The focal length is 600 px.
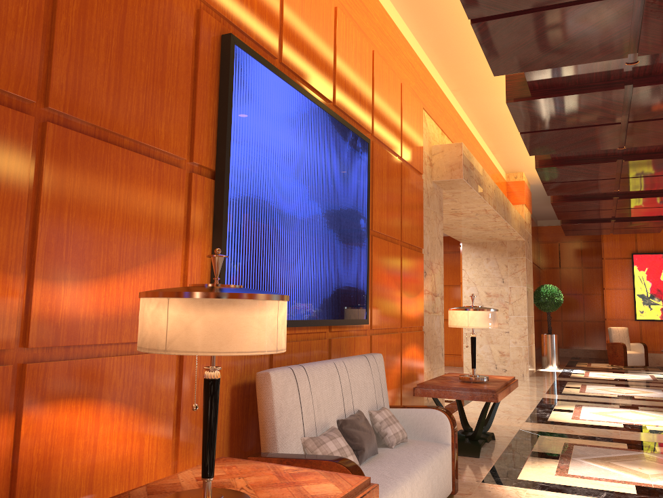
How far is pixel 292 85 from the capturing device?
11.6ft

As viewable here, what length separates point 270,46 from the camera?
11.2 feet

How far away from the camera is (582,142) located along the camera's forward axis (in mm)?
7163

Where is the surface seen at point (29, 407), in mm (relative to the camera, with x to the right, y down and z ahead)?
(-964, 505, 1929)

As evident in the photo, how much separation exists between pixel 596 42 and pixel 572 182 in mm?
5196

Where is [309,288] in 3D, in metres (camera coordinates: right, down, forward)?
(-0.14, 0.24, 3.69)

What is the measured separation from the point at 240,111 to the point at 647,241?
605 inches

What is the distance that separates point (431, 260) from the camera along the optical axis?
679 cm

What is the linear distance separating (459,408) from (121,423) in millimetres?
4363

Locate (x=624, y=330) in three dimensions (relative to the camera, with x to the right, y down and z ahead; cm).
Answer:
(738, 205, 1526)

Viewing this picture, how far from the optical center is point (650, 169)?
8.47 metres

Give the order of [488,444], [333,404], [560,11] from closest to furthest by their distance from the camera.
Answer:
1. [333,404]
2. [560,11]
3. [488,444]

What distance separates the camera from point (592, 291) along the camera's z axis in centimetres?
1809

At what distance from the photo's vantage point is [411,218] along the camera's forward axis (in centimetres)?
594

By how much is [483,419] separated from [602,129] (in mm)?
3551

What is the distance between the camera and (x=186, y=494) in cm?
186

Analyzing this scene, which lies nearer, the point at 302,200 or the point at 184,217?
the point at 184,217

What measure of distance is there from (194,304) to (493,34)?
11.9ft

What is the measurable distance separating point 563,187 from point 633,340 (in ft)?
25.7

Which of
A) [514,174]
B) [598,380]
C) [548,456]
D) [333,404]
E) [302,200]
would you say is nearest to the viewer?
[333,404]

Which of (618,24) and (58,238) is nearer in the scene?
(58,238)

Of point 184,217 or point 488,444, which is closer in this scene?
point 184,217

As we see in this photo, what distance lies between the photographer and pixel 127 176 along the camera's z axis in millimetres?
2347
